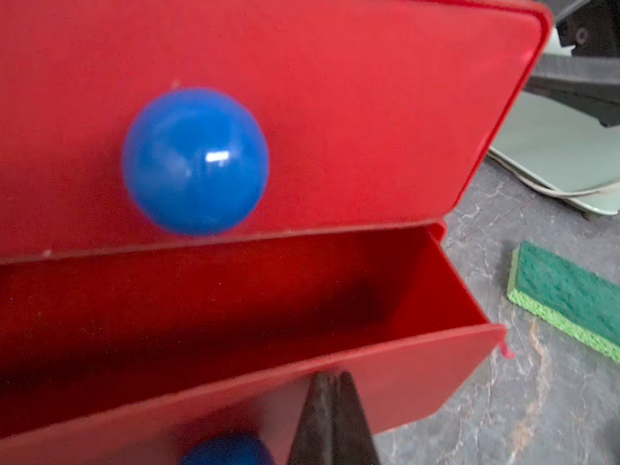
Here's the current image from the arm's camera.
<question>If this photo were printed and then turned round through a full circle, which side would the wavy green-topped sponge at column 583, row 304 be on, left or right?</question>
<answer>right</answer>
<question>If held right in front of the wrist camera, which would block more of the view, the wavy green-topped sponge or the blue knob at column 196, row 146?</question>
<answer>the wavy green-topped sponge</answer>
<question>A person stands opposite the camera, facing it. Is 'reach right from the blue knob' the right advice for getting the wavy green-topped sponge?</question>
<answer>no</answer>
<question>If the gripper ignored the item closer to the image's top edge, which of the wavy green-topped sponge or the blue knob would it pick?</question>
<answer>the wavy green-topped sponge</answer>
<question>Under the convention that brightness falls off with distance from the lens in a depth image, which object shows up more dimly, the blue knob or the wavy green-topped sponge?</question>
<answer>the wavy green-topped sponge</answer>
<question>Lit by the same flash from equal distance, which of the blue knob or the wavy green-topped sponge would block less of the light?</question>
<answer>the blue knob</answer>
